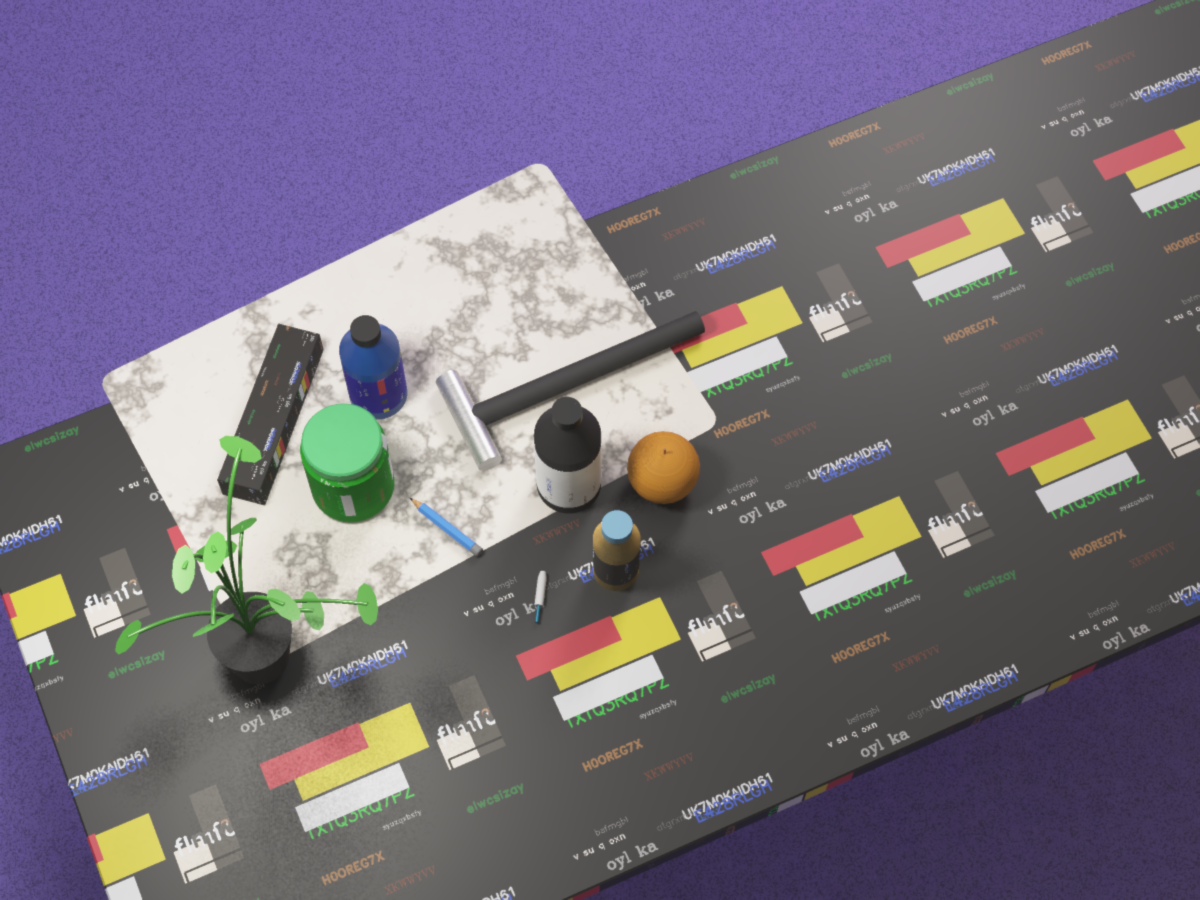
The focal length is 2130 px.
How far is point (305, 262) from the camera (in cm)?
302.2
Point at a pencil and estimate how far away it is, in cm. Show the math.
Position in the image: (448, 527)
Endpoints: (410, 498), (480, 553)
Size in the image = √((480 − 410)² + (553 − 498)²) = 89 px
Real size ≈ 9.4 cm
Depth = focal length × real size ÷ size in the image = 2130 × 9.4 ÷ 89 = 225.0 cm
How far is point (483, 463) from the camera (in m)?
2.184
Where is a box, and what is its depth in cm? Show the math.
Position in the image: (273, 411)
Endpoints: (239, 498), (302, 330)
Size in the image = √((302 − 239)² + (498 − 330)²) = 179 px
Real size ≈ 19.3 cm
Depth = focal length × real size ÷ size in the image = 2130 × 19.3 ÷ 179 = 229.7 cm
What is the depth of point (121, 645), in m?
1.913
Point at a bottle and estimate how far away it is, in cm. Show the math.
Position in the image: (616, 551)
Endpoints: (593, 550), (639, 550)
Size in the image = 639 − 593 = 46 px
Real size ≈ 4.5 cm
Depth = focal length × real size ÷ size in the image = 2130 × 4.5 ÷ 46 = 208.4 cm
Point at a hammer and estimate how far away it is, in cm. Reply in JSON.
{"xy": [551, 384], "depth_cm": 221.8}
